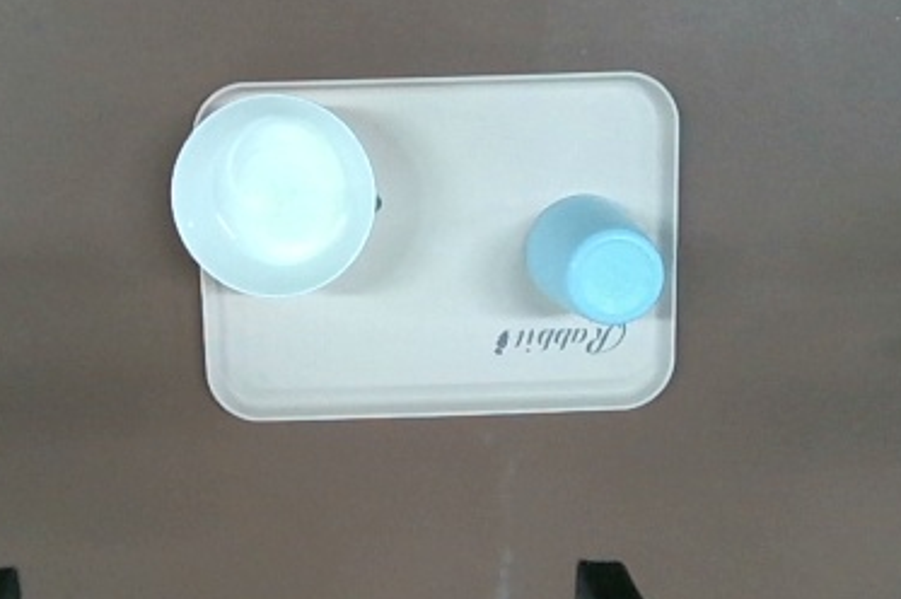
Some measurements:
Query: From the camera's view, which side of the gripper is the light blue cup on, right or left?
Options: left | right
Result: right
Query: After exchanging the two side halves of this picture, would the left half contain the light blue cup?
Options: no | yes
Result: yes
